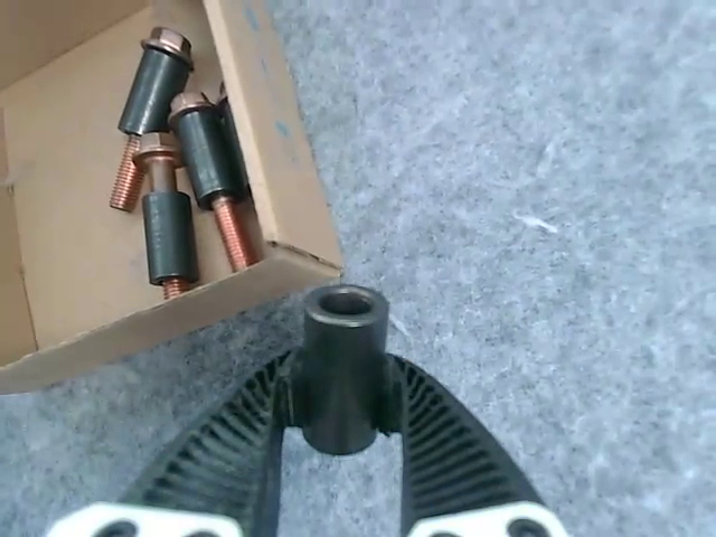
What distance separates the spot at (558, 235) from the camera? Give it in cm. Approximately 16.3 centimeters.
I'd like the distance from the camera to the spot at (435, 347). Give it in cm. The depth is 17.0 centimeters.
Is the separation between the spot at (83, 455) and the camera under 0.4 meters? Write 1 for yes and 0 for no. 1
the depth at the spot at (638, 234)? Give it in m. Approximately 0.156 meters.
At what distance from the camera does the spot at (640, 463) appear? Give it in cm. Roughly 14.7 centimeters from the viewpoint.
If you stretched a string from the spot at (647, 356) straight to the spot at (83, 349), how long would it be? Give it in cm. roughly 17.9 centimeters
